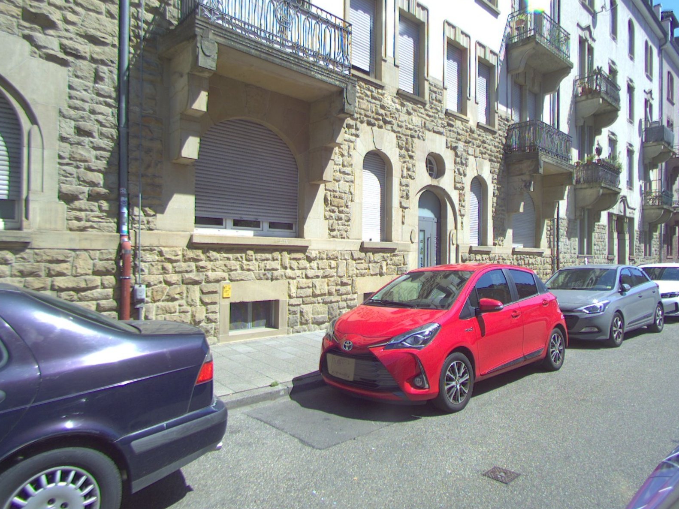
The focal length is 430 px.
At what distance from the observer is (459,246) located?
466 inches

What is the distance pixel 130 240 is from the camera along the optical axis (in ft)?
19.8

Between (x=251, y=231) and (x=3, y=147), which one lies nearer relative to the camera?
(x=3, y=147)

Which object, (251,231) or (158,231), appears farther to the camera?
(251,231)

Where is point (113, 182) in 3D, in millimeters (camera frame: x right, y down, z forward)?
(-3207, -979, 5991)

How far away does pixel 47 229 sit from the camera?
17.8 ft

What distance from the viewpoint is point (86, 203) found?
577cm

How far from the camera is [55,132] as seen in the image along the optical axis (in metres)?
5.52

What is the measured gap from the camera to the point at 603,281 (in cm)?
980

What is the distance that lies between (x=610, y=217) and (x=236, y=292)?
1985 cm

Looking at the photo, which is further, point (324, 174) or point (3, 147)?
point (324, 174)

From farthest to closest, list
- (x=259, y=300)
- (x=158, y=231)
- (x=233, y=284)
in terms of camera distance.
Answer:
(x=259, y=300)
(x=233, y=284)
(x=158, y=231)

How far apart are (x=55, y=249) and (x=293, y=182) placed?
4184 mm

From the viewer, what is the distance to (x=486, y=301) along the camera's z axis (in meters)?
4.76

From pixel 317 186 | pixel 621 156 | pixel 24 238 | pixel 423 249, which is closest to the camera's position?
pixel 24 238

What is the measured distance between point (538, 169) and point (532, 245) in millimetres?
2728

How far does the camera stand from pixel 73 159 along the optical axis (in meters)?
5.66

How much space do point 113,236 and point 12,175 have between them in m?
1.37

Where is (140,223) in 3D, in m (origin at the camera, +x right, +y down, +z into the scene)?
(-2.93, -0.44, 6.24)

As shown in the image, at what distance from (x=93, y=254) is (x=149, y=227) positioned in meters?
0.86

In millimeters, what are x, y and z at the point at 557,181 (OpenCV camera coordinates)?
(7784, -2515, 15278)

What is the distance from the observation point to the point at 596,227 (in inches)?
755

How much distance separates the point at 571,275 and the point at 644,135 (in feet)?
64.5
